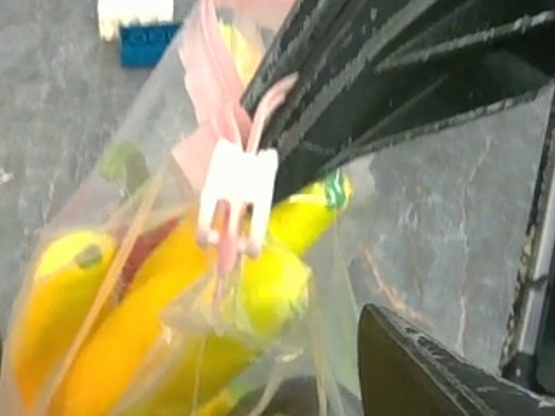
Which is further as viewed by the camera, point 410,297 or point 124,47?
point 124,47

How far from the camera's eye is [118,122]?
590mm

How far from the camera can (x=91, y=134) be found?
1.903 feet

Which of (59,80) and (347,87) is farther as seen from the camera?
(59,80)

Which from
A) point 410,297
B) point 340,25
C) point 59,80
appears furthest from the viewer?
point 59,80

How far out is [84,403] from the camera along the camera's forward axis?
166mm

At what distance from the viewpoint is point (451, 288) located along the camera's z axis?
537 mm

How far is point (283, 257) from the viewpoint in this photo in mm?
149

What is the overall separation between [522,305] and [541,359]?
48mm

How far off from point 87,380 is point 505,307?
0.419m

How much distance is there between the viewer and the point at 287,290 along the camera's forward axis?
0.484 feet

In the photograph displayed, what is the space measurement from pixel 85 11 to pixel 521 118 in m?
0.388

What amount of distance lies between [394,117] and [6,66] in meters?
0.523

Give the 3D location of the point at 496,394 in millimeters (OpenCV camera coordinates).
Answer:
(28, 24, 101)

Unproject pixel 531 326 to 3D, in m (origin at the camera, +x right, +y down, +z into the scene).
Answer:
(0.167, 0.080, 0.522)

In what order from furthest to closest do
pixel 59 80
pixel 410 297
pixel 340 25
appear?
pixel 59 80, pixel 410 297, pixel 340 25

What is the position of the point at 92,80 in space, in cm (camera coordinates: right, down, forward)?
(-15.5, -10.7, 61.7)

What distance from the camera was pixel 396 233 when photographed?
559 mm

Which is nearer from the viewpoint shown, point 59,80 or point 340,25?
point 340,25

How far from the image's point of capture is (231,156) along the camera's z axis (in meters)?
0.121

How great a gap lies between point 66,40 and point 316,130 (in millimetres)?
549

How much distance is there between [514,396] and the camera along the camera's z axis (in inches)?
3.96

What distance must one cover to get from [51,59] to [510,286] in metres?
0.407
